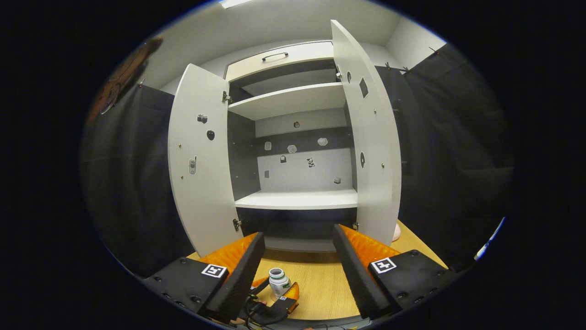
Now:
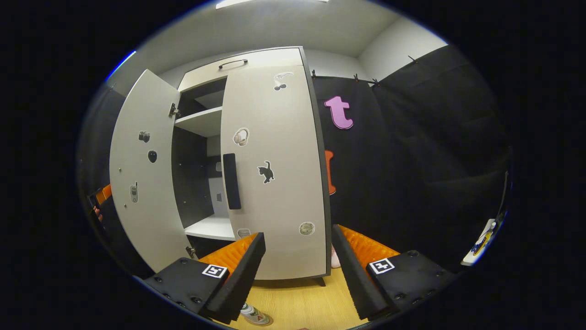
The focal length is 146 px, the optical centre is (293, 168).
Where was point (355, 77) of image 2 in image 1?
[386, 65]
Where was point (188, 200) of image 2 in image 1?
[240, 176]
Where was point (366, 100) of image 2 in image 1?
[400, 87]
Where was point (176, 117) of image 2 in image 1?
[228, 103]
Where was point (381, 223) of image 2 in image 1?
[414, 209]
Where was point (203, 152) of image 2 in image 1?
[253, 133]
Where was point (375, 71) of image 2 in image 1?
[405, 60]
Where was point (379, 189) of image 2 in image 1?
[415, 174]
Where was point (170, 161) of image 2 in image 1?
[226, 140]
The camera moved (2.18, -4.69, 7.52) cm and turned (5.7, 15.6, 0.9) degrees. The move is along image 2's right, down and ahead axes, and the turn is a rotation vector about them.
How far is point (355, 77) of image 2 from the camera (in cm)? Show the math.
Match in image 1: (386, 65)
Lens distortion: too large to triangulate
Depth by eye ≈ 95.1 cm
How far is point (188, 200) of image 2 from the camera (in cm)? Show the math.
Match in image 1: (240, 176)
Lens distortion: too large to triangulate
Depth by eye ≈ 49.8 cm
